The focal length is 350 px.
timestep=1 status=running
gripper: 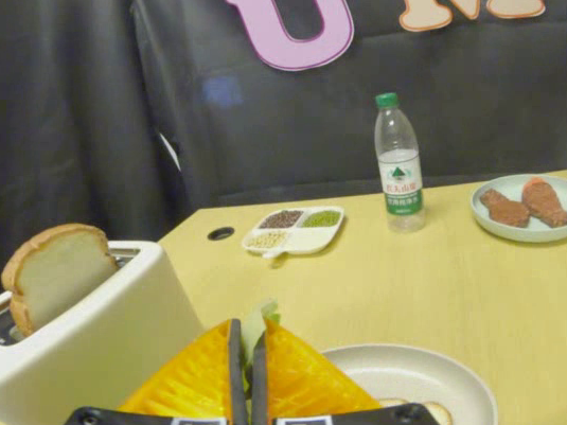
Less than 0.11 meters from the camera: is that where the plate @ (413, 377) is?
no
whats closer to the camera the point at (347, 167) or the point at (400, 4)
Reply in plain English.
Between the point at (347, 167) and the point at (400, 4), the lens is nearest to the point at (400, 4).
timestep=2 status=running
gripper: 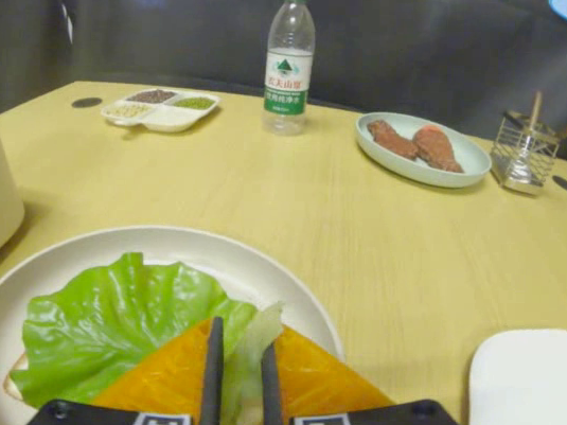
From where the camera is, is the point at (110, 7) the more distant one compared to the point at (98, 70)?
no
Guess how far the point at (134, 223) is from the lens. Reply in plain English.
Relative to the camera, the point at (134, 223) sits at a depth of 0.293 meters.
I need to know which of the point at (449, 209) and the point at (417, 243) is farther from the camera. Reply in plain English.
Of the two, the point at (449, 209) and the point at (417, 243), the farther is the point at (449, 209).
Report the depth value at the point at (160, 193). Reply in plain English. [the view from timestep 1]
The point at (160, 193) appears at a camera distance of 0.959 meters.
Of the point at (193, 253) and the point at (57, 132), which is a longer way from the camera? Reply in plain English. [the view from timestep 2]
Seen from the camera, of the point at (193, 253) and the point at (57, 132) the further one is the point at (57, 132).
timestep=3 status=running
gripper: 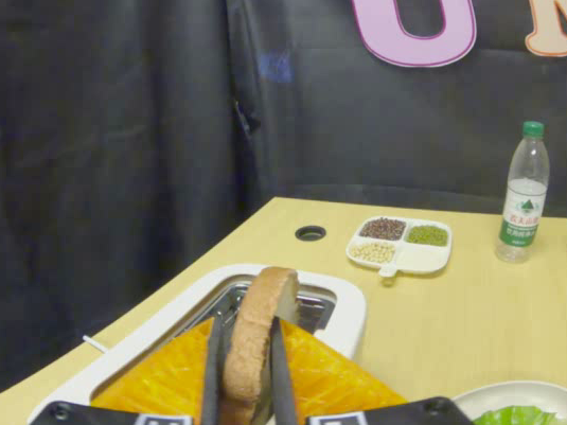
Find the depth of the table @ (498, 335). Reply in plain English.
From the lens, the table @ (498, 335) is about 0.341 meters away.
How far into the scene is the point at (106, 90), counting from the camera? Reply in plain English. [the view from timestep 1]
The scene depth at the point at (106, 90) is 0.828 meters.
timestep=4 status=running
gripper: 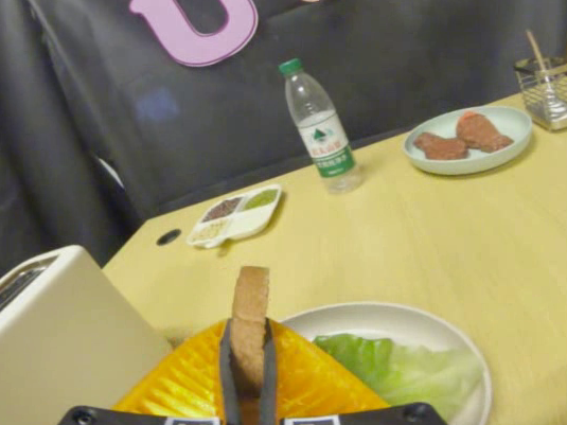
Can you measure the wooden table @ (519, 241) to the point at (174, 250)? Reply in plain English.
The distance of the wooden table @ (519, 241) from the point at (174, 250) is about 0.526 meters.
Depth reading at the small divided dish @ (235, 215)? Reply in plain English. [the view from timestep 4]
From the lens, the small divided dish @ (235, 215) is about 0.584 meters away.
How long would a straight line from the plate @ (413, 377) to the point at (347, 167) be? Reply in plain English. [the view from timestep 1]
Taking depth into account, the plate @ (413, 377) and the point at (347, 167) are 0.710 meters apart.
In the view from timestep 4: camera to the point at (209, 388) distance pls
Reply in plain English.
The point at (209, 388) has a depth from the camera of 0.090 meters.
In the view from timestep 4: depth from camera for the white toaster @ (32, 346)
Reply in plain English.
The image puts the white toaster @ (32, 346) at a depth of 0.171 meters.
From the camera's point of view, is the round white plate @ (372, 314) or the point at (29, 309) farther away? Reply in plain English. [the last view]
Of the point at (29, 309) and the round white plate @ (372, 314), the one sitting further away is the round white plate @ (372, 314).
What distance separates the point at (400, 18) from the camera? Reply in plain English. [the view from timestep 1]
The scene depth at the point at (400, 18) is 0.667 meters.
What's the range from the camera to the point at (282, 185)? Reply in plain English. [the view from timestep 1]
Along the camera's viewing axis, the point at (282, 185) is 0.973 meters out.
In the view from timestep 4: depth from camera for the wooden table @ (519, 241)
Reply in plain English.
The distance from the camera to the wooden table @ (519, 241) is 0.292 meters.
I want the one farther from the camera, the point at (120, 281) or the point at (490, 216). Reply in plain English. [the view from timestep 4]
In terms of distance to the camera, between the point at (120, 281) and the point at (490, 216) the larger belongs to the point at (120, 281).
